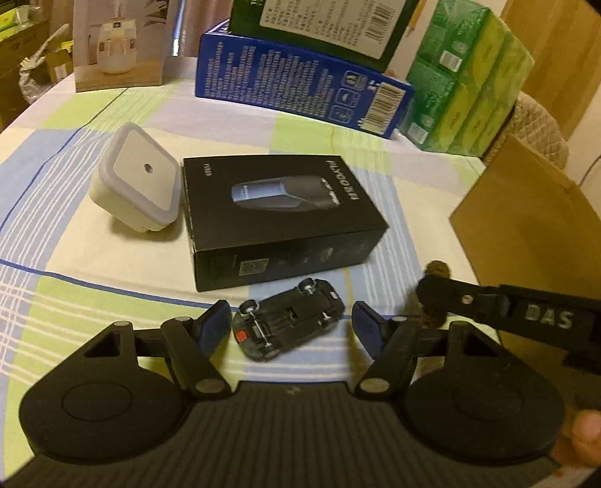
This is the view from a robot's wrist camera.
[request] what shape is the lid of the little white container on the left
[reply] square with rounded corners
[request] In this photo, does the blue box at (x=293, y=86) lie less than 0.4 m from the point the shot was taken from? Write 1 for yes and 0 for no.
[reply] 1
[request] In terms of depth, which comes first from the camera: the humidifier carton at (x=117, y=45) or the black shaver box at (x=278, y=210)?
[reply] the black shaver box
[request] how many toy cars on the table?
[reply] just one
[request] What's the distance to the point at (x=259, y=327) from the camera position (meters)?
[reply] approximately 0.139 m
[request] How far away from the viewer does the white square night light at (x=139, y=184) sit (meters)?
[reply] approximately 0.150 m
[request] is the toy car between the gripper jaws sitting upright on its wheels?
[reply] No, it's tipped over with its underside showing.
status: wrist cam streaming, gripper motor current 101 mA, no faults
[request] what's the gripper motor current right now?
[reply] 101 mA
